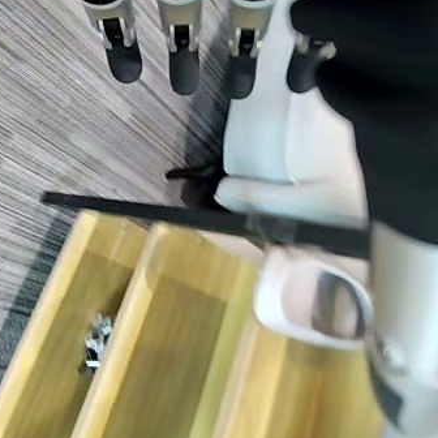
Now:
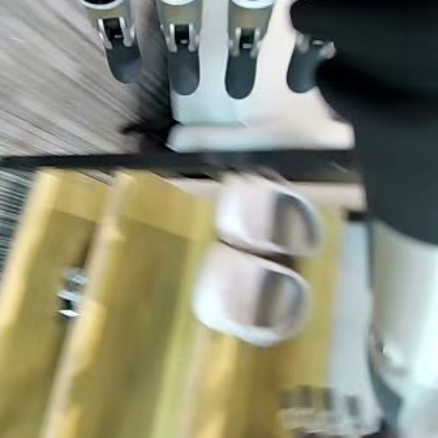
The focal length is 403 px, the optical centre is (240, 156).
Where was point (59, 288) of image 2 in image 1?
[85, 336]
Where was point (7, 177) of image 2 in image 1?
[50, 213]
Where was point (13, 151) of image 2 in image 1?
[60, 188]
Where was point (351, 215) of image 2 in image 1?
hidden
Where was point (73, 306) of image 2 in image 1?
[98, 358]
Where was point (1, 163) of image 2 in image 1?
[46, 198]
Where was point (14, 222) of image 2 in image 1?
[52, 258]
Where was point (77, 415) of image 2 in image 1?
out of view
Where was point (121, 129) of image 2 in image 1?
[166, 173]
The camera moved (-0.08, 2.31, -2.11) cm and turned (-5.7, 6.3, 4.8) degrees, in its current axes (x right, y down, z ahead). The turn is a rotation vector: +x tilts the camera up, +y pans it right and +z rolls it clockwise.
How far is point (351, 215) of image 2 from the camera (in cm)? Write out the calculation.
In image 1: hidden, so can't triangulate
Depth ≈ 61.6 cm
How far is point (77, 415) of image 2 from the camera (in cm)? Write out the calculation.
In image 1: out of view, so can't triangulate
Depth ≈ 48.9 cm
